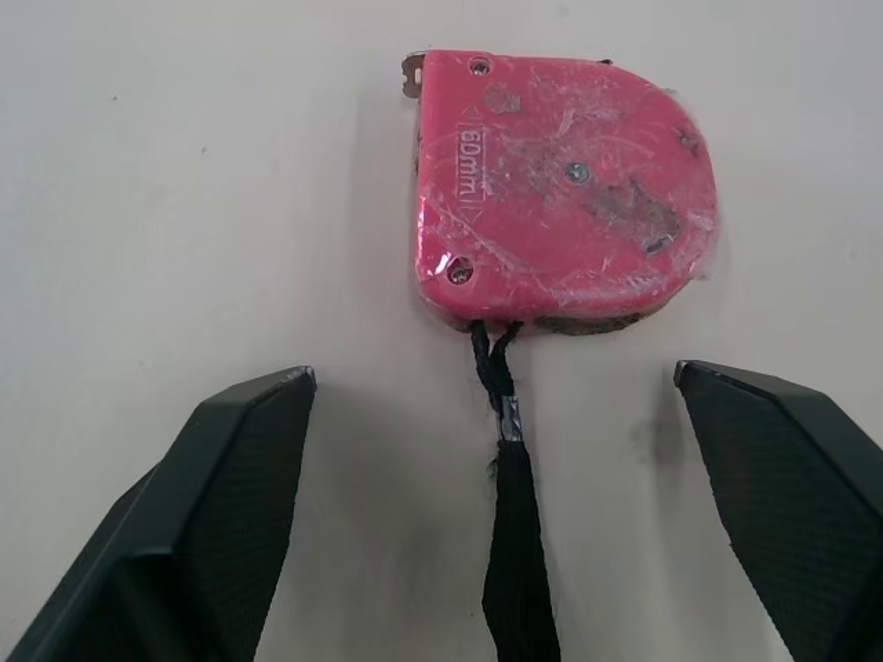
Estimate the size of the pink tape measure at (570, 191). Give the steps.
True span ≈ 5.8 cm
Opposite edges: (417, 191), (715, 191)
Span in pixels = 715 - 417 = 298 px
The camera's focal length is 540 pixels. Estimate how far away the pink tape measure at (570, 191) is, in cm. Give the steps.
Depth = focal length * true span / span in pixels = 540 * 5.8 / 298 = 10.5 cm
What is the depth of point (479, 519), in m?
0.10
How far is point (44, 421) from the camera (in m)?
0.10
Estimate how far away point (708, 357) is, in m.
0.11
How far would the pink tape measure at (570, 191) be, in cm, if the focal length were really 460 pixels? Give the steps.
Depth = focal length * true span / span in pixels = 460 * 5.8 / 298 = 9.0 cm
